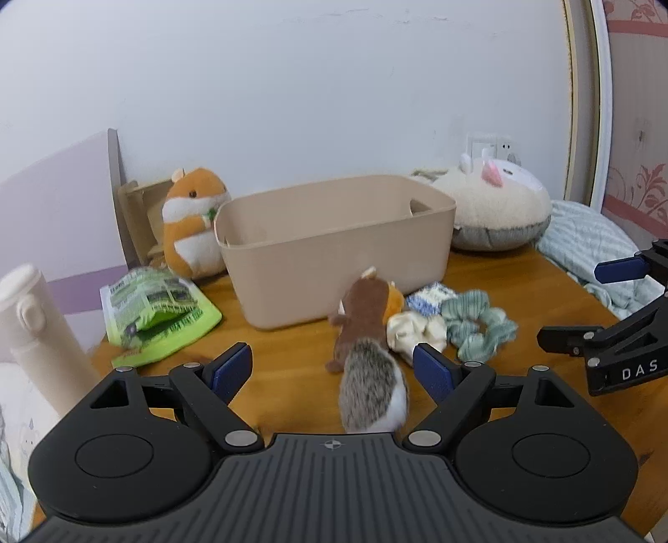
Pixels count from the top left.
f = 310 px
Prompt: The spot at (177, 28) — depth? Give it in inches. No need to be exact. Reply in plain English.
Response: The spot at (177, 28) has a depth from the camera of 17 inches.

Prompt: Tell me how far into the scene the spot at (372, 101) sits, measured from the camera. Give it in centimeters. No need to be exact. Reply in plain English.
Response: In camera coordinates, the spot at (372, 101) has a depth of 57 centimeters.

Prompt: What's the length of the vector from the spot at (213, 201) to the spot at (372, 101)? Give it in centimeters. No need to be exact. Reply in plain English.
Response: The real-world distance between the spot at (213, 201) and the spot at (372, 101) is approximately 39 centimeters.

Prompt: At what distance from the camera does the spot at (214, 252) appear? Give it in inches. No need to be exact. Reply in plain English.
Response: Seen from the camera, the spot at (214, 252) lies at a depth of 17 inches.

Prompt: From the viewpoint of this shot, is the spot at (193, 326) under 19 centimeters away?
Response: No

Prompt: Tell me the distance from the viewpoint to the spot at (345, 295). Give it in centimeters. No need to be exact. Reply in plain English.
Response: From the viewpoint of this photo, the spot at (345, 295) is 32 centimeters away.

